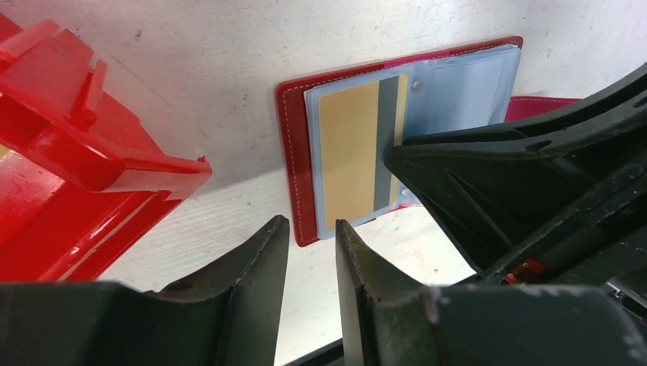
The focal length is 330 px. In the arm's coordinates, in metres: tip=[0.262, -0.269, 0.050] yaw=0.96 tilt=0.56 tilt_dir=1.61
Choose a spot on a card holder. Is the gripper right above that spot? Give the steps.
Card holder: pixel (425, 97)
Spot straight below the gripper: (279, 181)
Gap right in the image ~ 0.087 m
Gap up in the image ~ 0.038 m
Image right, in the arm's axes = (cos(yaw), sin(yaw)) = (cos(0.96), sin(0.96)) = (0.574, 0.819)
Image up, in the arm's axes = (-sin(yaw), cos(yaw)) = (-0.819, 0.574)
Move = gap right * image right + gap up * image up = 0.087 * (0.574, 0.819) + 0.038 * (-0.819, 0.574) = (0.019, 0.093) m
Target = tip + move = (0.262, -0.269) + (0.019, 0.093) = (0.281, -0.176) m
Length of the move = sqrt(0.019**2 + 0.093**2) = 0.095 m
Lined up (within 0.02 m)? 0.095 >= 0.02, so no
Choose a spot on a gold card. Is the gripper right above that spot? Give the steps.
Gold card: pixel (360, 110)
Spot straight below the gripper: (279, 181)
Gap right in the image ~ 0.044 m
Gap up in the image ~ 0.036 m
Image right, in the arm's axes = (cos(yaw), sin(yaw)) = (cos(0.96), sin(0.96)) = (0.574, 0.819)
Image up, in the arm's axes = (-sin(yaw), cos(yaw)) = (-0.819, 0.574)
Move = gap right * image right + gap up * image up = 0.044 * (0.574, 0.819) + 0.036 * (-0.819, 0.574) = (-0.004, 0.057) m
Target = tip + move = (0.262, -0.269) + (-0.004, 0.057) = (0.258, -0.212) m
Length of the move = sqrt((-0.004)**2 + 0.057**2) = 0.057 m
Lined up (within 0.02 m)? 0.057 >= 0.02, so no
